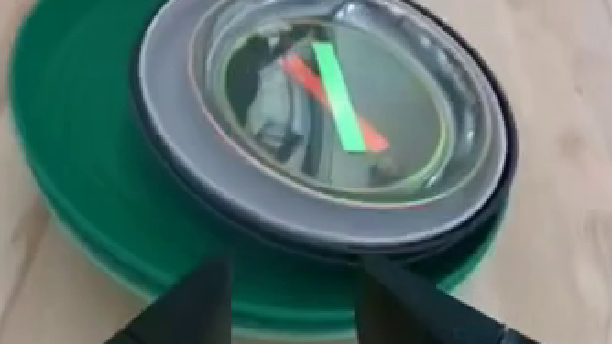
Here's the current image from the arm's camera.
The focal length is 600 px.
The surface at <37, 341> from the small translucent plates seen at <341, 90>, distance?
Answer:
0.192 meters
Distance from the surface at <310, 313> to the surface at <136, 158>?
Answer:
0.114 meters
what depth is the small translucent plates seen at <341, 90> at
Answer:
0.319 meters
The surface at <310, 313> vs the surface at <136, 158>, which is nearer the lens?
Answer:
The surface at <310, 313>
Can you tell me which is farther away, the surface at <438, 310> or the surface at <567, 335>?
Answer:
The surface at <567, 335>
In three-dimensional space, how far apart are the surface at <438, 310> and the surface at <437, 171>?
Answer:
0.214 meters
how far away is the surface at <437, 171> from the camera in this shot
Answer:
0.292 meters
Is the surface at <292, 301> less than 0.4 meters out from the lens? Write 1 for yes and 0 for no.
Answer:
1
